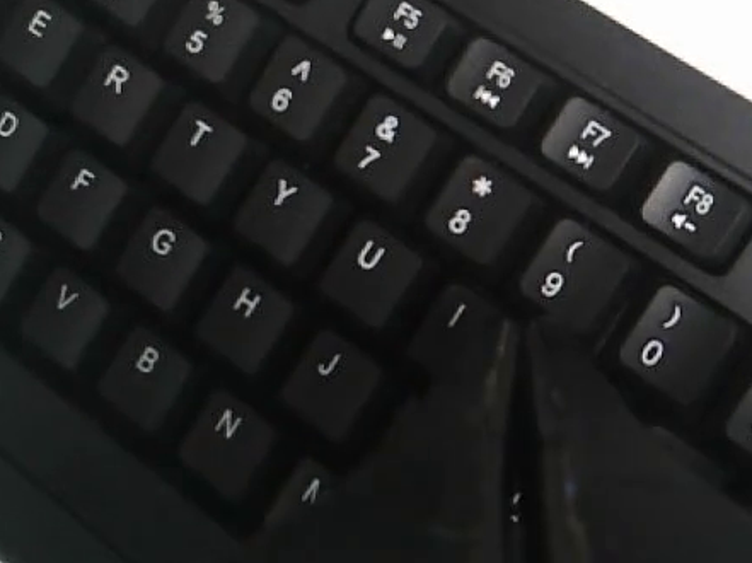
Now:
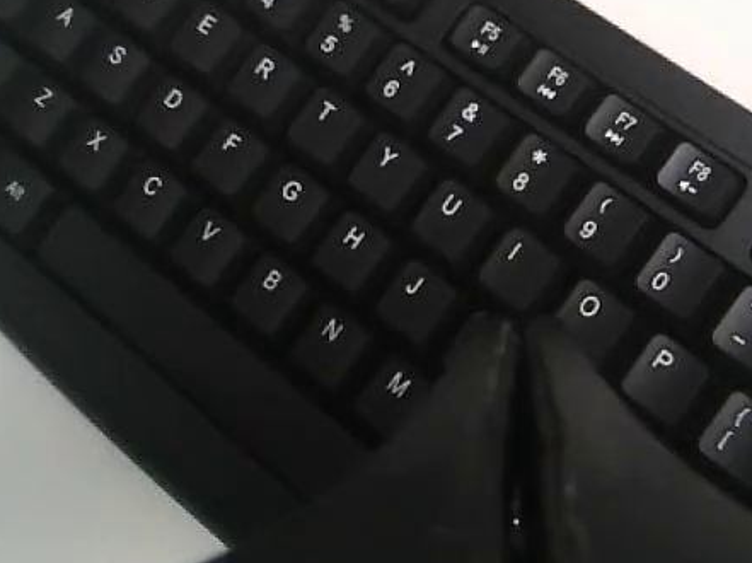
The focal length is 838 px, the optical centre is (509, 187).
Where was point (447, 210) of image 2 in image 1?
[365, 262]
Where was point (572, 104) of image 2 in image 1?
[522, 113]
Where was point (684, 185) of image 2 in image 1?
[679, 219]
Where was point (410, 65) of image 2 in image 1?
[304, 67]
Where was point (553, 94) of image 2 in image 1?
[496, 100]
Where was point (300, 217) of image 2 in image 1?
[177, 276]
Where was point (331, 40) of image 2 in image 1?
[198, 36]
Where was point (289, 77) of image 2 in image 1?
[148, 89]
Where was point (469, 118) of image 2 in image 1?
[387, 137]
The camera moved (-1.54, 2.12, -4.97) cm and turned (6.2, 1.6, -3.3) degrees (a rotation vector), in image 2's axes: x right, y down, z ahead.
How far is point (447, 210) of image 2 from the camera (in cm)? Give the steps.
Match in image 1: (365, 262)
Lens distortion: small
With the camera's turn undone = (365, 262) rotated by (-6.2, -1.6, 3.3) degrees = (332, 346)
Shift in y = 346 - 210 = 136 px
Pixels from centre = 346 - 187 = 159 px
Depth = (focal length * move down - pixels from centre * move ahead) / shift = (838 * 2.12 - 159 * (-4.97)) / 136 = (1776.56 - (-790.23)) / 136 = 2566.79 / 136 = 18.9 cm
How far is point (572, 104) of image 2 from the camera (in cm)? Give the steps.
Match in image 1: (522, 113)
Lens distortion: small
With the camera's turn undone = (522, 113) rotated by (-6.2, -1.6, 3.3) degrees = (500, 204)
Shift in y = 204 - 104 = 100 px
Pixels from centre = 204 - 187 = 17 px
Depth = (focal length * move down - pixels from centre * move ahead) / shift = (838 * 2.12 - 17 * (-4.97)) / 100 = (1776.56 - (-84.49)) / 100 = 1861.05 / 100 = 18.6 cm
